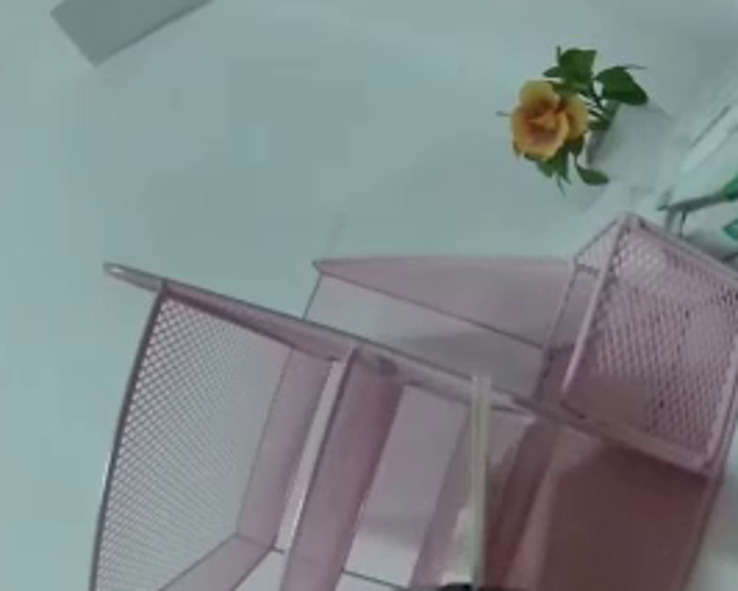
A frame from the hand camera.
In the real scene, the point at (597, 425) and the point at (392, 73) are separated by 589 mm, point to point.
Of the point at (711, 23) and the point at (694, 281), the one sitting further away is the point at (711, 23).
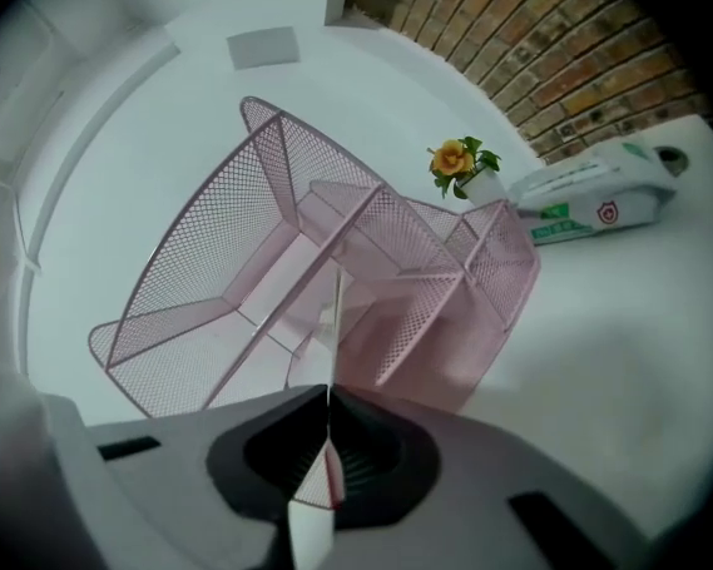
In the real scene, the point at (223, 399) and the point at (171, 193) are separated by 600 mm, point to point.
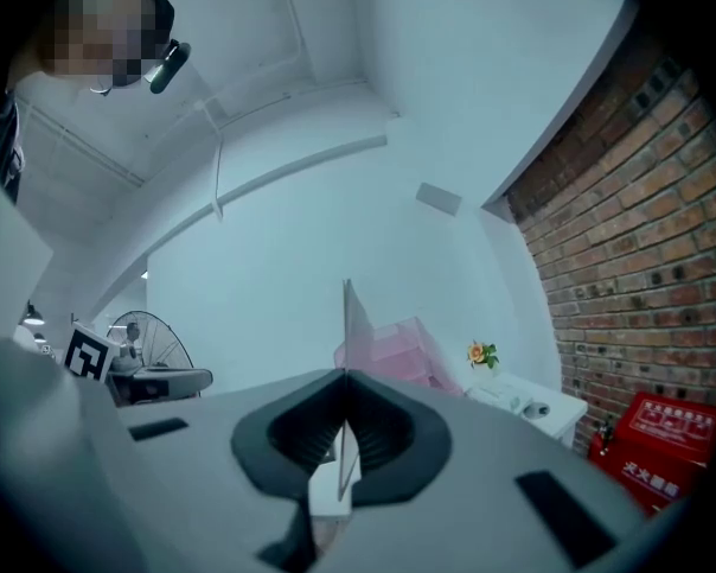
In the real scene, the point at (350, 240) and the point at (317, 228) are separated by 195 mm, point to point.
